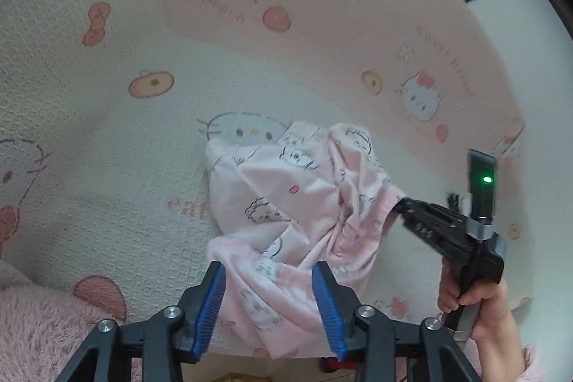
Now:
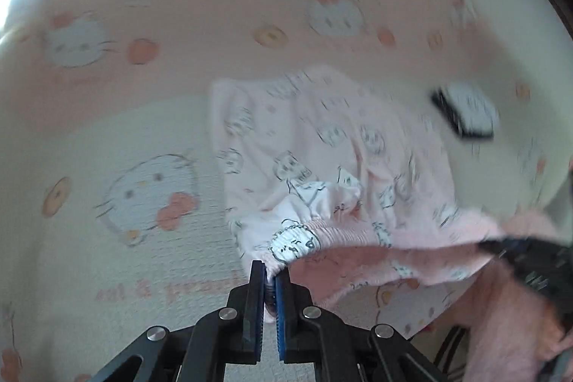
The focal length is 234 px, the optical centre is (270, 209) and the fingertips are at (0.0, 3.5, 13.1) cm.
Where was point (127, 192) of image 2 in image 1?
[237, 129]
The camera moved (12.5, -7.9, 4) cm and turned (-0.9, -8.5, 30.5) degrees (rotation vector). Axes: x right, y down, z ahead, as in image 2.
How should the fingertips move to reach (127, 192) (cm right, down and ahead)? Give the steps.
In image 1: (237, 129)
Lens distortion: too large to triangulate
Depth ≈ 28.1 cm
Right of the camera ≈ -19.9 cm
Down from the camera ≈ -2.4 cm
Offset = (right, down, depth) - fingertips = (-19.9, -2.4, 28.1) - (0.0, 3.5, 13.1) = (-19.9, -5.9, 15.0) cm
If I closed now, would that point be between the fingertips? no
